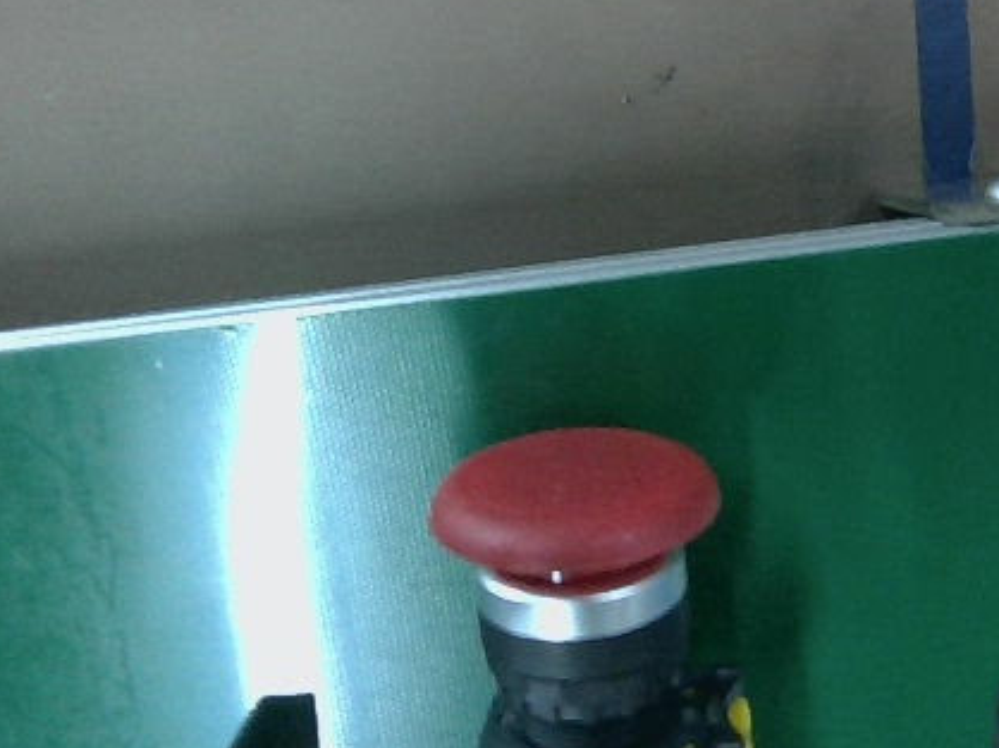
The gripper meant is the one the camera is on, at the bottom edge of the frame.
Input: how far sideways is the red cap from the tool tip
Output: 1.3 centimetres to the left.
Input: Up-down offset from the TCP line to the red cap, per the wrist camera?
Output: 3.2 centimetres up.
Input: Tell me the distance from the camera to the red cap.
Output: Approx. 15.0 centimetres.
